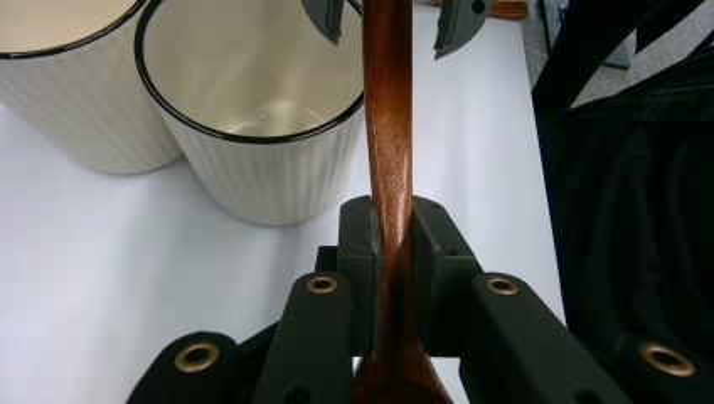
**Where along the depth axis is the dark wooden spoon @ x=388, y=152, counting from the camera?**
About 95 millimeters from the camera.

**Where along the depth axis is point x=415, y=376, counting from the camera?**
About 84 millimeters from the camera.

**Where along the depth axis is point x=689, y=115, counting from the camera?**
About 283 millimeters from the camera.

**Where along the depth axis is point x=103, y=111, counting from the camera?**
About 154 millimeters from the camera.

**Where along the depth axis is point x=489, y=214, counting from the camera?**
About 232 millimeters from the camera.

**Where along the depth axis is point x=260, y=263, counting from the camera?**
About 200 millimeters from the camera.

